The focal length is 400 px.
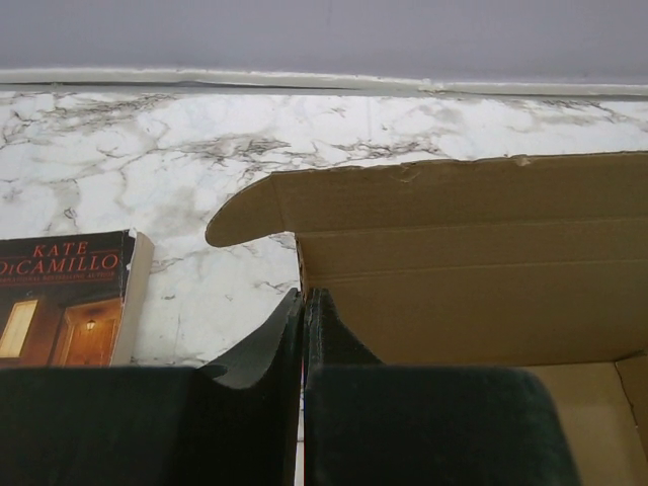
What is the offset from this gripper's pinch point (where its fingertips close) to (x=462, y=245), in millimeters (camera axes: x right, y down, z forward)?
(61, -20, 10)

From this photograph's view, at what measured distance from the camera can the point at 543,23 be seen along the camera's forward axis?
38.8 centimetres

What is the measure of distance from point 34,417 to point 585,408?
304 mm

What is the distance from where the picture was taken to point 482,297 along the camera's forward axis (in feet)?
0.626

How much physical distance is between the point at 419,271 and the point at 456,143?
25.3cm

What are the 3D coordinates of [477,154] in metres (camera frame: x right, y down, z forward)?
(0.142, -0.089, 0.374)

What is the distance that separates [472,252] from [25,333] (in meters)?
0.295

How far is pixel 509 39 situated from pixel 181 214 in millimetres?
369

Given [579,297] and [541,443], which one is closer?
[541,443]

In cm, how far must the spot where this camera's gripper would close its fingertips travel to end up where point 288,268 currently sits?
16.8

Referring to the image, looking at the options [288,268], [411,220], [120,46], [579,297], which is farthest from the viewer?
[120,46]

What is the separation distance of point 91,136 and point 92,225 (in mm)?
109

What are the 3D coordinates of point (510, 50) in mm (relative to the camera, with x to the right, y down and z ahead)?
(192, -208, 413)

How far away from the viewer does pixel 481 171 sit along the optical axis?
13.4cm

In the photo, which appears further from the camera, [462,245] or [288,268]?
[288,268]

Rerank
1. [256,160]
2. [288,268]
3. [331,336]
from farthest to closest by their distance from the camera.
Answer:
[256,160], [288,268], [331,336]

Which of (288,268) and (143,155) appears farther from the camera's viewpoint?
(143,155)

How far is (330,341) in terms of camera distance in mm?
93

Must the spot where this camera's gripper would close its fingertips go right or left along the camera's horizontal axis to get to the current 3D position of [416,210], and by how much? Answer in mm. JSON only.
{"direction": "right", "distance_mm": 40}

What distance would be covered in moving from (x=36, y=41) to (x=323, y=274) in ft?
1.508

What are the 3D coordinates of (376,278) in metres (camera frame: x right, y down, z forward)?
(0.021, 0.013, 0.175)

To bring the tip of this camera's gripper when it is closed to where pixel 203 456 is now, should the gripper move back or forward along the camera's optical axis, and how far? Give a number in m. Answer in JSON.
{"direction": "back", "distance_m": 0.114}

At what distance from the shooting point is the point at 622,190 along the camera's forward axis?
14.1 centimetres

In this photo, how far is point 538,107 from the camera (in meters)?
0.406

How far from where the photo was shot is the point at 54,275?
0.291 meters

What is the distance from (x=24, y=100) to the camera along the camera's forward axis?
1.358ft

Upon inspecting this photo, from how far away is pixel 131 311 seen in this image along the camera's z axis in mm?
282
